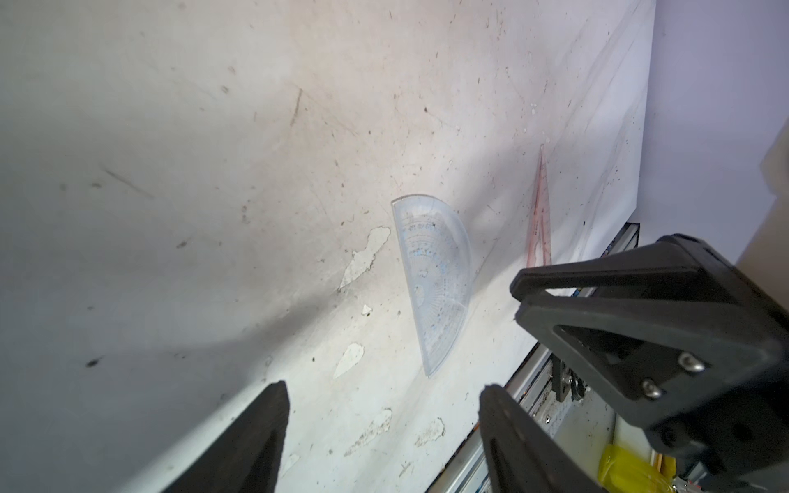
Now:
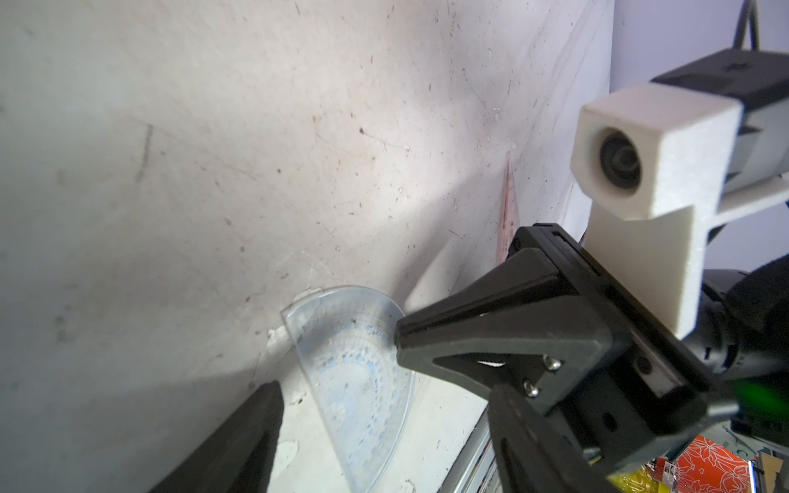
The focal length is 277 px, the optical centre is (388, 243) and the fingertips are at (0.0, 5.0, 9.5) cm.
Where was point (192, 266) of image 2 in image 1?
[313, 190]
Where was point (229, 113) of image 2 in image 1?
[344, 86]
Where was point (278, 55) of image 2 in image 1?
[376, 47]
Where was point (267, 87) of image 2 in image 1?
[367, 70]
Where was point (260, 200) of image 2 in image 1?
[356, 151]
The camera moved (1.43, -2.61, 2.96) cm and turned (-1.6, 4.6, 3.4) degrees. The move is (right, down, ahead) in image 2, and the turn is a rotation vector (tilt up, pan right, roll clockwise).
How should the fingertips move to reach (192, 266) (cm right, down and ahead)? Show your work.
In image 1: (313, 190)
Lens distortion: small
Corrected for the turn = (313, 190) rotated by (1.6, -4.6, -3.4) degrees = (285, 186)
Parallax in x = 285 - 192 = 93 px
Pixels from centre = 285 - 388 = -103 px
Depth = (focal length * move right - pixels from centre * move ahead) / parallax = (277 * 1.43 - (-103) * 2.96) / 93 = (396.11 - (-304.88)) / 93 = 700.99 / 93 = 7.5 cm
Right of the camera = (x - centre x) * depth / focal length = (192 - 388) * 7.5 / 277 = -5.3 cm
Down from the camera = (y - centre y) * depth / focal length = (266 - 243) * 7.5 / 277 = 0.6 cm
Offset = (right, down, depth) - fingertips = (-5.3, 0.6, 7.5) - (0.0, 5.0, 9.5) = (-5.3, -4.4, -2.0) cm
Between the fingers? no
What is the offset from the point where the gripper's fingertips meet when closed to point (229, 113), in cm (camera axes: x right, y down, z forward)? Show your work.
In image 1: (344, 86)
Lens distortion: small
Corrected for the turn = (344, 86) rotated by (1.6, -4.6, -3.4) degrees = (310, 76)
Parallax in x = 310 - 229 = 81 px
Pixels from centre = 310 - 388 = -78 px
Depth = (focal length * move right - pixels from centre * move ahead) / parallax = (277 * 1.43 - (-78) * 2.96) / 81 = (396.11 - (-230.88)) / 81 = 626.99 / 81 = 7.7 cm
Right of the camera: about -4.4 cm
Down from the camera: about -3.4 cm
Offset = (right, down, depth) - fingertips = (-4.4, -3.4, 7.7) - (0.0, 5.0, 9.5) = (-4.4, -8.4, -1.8) cm
Between the fingers? no
